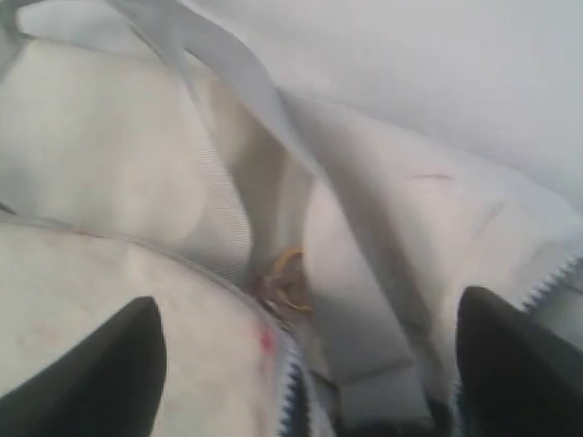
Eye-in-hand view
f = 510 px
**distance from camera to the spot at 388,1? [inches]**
about 11.0in

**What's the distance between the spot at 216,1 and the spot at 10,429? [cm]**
about 28.4cm

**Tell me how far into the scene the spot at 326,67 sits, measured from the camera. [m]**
about 0.283m

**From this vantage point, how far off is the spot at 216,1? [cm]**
about 30.6cm

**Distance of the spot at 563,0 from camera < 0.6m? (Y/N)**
Y

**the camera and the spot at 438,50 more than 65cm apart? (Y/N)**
N

